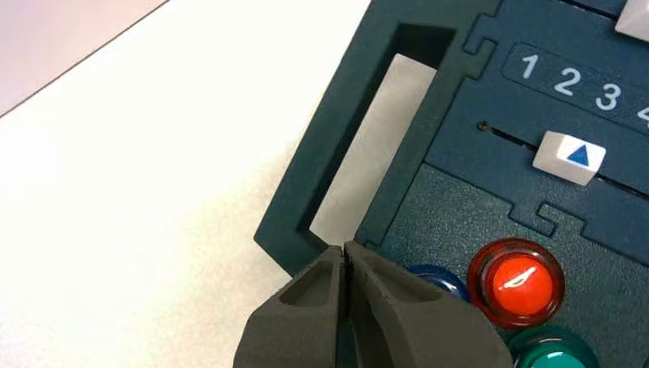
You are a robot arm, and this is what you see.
### What is the distance between the camera and the bottom slider at pixel (x=569, y=156)? Roughly is fine. Spell it out.
Eleven centimetres.

### For this image, determine the depth of pixel (x=312, y=80). Roughly is fine. Spell it out.
Twenty-four centimetres.

### Can you see whether pixel (x=242, y=252) or pixel (x=389, y=10) is farther from the camera?
Pixel (x=242, y=252).

